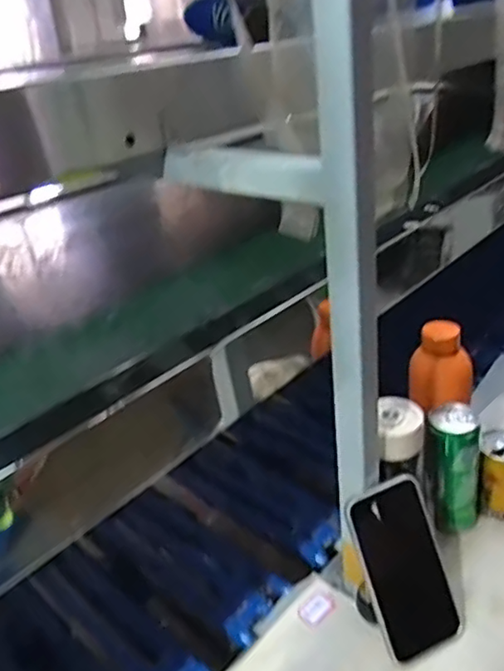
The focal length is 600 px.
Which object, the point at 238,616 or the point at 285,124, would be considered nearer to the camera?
the point at 285,124

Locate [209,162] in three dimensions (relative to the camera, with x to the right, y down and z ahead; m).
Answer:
(-0.039, -0.158, 0.542)

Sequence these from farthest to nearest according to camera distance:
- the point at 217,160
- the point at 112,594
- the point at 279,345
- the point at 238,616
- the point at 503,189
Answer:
the point at 503,189, the point at 279,345, the point at 112,594, the point at 238,616, the point at 217,160

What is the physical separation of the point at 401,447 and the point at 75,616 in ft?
1.57

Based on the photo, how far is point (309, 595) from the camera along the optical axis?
65.7 cm

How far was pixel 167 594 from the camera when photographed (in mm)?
816

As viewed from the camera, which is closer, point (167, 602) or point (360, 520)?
point (360, 520)

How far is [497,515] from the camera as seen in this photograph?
707mm

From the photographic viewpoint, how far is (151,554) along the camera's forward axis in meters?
0.83

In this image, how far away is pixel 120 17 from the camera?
1.18 m

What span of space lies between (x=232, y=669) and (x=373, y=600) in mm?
158

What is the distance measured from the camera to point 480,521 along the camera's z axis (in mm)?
715

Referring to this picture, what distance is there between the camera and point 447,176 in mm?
1165

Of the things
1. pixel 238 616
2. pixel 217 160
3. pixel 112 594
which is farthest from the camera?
pixel 112 594

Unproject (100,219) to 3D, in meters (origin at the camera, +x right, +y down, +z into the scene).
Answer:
(-0.238, -0.183, 0.944)

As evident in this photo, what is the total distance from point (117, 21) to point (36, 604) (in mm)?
1057

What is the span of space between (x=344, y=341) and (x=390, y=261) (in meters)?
1.66

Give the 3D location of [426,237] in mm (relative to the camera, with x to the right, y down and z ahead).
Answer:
(583, -330, 1997)

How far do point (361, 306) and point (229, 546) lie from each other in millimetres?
484

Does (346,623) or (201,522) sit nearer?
(346,623)

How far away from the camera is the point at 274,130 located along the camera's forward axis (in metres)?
0.51

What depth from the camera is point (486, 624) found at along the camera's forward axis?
1.951 feet

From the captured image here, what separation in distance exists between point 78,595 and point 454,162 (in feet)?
3.19
